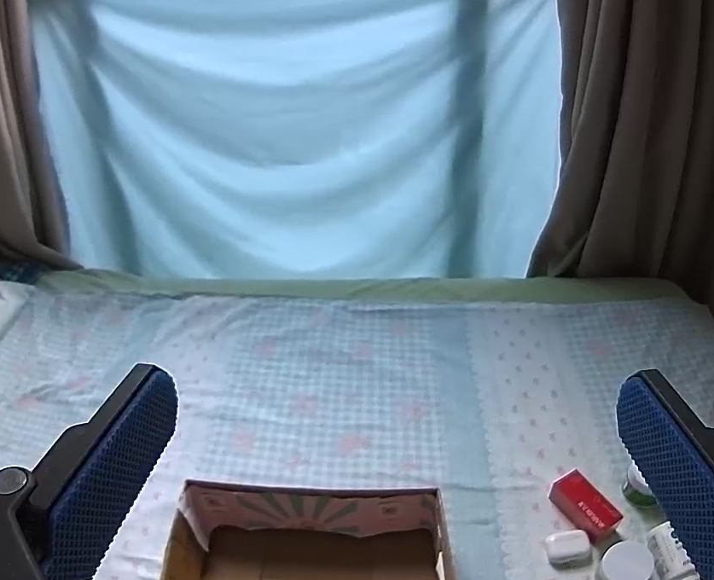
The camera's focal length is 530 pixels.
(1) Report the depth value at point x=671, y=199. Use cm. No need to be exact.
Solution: Estimated at 96cm.
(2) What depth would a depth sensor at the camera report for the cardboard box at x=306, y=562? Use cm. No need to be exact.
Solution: 61cm or so.
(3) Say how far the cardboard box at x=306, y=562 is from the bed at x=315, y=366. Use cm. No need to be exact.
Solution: 37cm or so.
